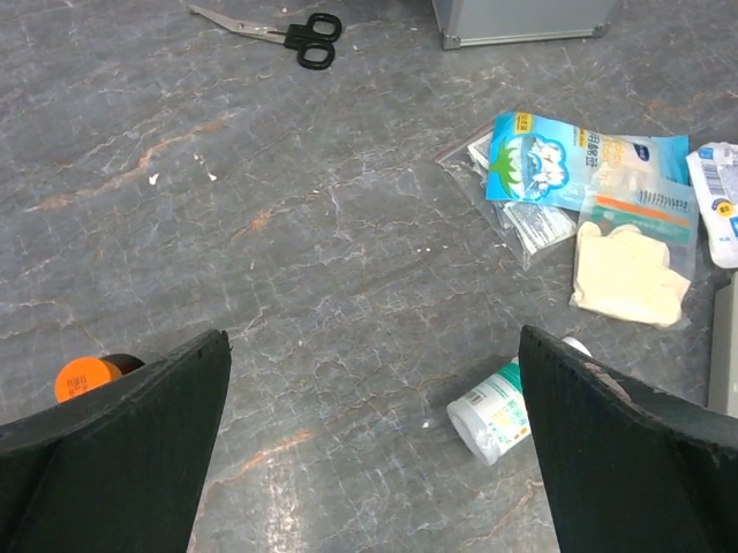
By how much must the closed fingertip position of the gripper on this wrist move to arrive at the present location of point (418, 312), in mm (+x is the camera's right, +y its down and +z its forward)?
(36, 8, 225)

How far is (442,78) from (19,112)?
366mm

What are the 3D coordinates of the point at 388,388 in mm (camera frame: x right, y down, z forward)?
(14, 80, 356)

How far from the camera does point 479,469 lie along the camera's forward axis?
33.9 centimetres

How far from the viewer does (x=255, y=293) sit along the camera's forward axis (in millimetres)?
377

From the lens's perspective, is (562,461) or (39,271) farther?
(39,271)

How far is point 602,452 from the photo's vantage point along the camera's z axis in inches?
3.64

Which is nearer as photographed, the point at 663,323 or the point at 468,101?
the point at 663,323

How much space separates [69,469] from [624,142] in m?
0.446

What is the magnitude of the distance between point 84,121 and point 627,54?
0.492m

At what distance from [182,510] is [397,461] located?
0.809ft

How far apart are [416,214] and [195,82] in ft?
0.754

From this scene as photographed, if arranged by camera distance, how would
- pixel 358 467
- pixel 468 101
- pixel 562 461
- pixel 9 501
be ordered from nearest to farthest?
pixel 9 501 < pixel 562 461 < pixel 358 467 < pixel 468 101

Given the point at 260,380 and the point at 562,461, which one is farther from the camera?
the point at 260,380

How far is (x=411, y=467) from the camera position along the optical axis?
0.339 meters

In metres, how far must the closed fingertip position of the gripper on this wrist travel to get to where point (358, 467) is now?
0.219

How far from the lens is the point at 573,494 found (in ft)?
0.349

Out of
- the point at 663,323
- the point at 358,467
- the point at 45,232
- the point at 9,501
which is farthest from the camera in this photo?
the point at 45,232

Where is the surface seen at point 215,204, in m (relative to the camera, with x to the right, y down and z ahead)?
(-0.123, -0.058, 0.401)

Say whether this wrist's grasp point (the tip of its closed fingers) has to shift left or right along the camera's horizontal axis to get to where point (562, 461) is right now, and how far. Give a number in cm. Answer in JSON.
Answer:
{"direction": "right", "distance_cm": 4.3}

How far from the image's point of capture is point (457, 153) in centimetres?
41.8

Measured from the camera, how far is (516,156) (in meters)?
0.393

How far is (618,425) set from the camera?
8.6 centimetres

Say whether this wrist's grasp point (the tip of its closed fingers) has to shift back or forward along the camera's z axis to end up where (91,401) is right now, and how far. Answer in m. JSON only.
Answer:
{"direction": "back", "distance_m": 0.056}

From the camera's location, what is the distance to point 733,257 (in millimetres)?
374

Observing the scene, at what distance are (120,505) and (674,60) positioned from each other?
55.4 cm

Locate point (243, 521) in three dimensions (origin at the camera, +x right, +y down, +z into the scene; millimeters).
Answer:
(-82, 161, 326)
